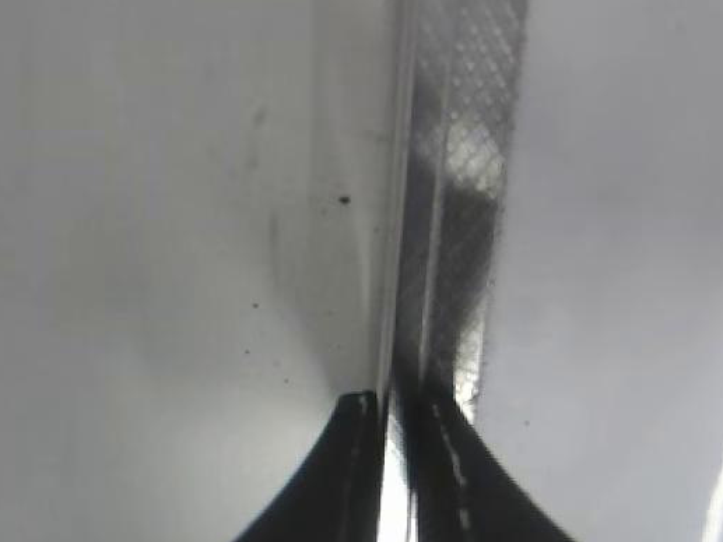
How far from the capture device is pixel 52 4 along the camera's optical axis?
0.339ft

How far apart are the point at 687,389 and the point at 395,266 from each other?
0.198ft

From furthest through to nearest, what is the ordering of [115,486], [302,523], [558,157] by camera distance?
1. [115,486]
2. [558,157]
3. [302,523]

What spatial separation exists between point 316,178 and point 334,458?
4.6 cm

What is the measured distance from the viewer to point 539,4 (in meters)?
0.102

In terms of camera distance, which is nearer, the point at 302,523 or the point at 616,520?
the point at 302,523

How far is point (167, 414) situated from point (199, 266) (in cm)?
3.0

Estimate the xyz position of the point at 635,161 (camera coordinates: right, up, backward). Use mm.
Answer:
(45, 18, -112)

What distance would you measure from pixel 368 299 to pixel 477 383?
2.5 centimetres

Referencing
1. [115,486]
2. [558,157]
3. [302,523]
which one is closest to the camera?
[302,523]

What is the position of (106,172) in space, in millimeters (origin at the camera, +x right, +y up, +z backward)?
(-41, 16, -112)

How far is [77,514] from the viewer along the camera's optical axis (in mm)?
135

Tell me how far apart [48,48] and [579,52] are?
0.080 metres

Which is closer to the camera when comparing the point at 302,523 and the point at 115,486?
the point at 302,523

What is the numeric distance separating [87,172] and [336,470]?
6.2 centimetres

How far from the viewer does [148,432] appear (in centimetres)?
12.9

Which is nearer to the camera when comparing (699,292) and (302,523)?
(302,523)

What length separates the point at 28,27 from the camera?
0.342 feet

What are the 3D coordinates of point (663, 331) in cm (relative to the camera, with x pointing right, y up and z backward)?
(5.4, -1.1, -12.3)

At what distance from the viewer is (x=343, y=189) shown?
0.377 ft

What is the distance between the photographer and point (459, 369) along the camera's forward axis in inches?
4.82

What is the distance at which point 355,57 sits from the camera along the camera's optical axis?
10.7 centimetres

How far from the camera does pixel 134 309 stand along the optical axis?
12.0cm
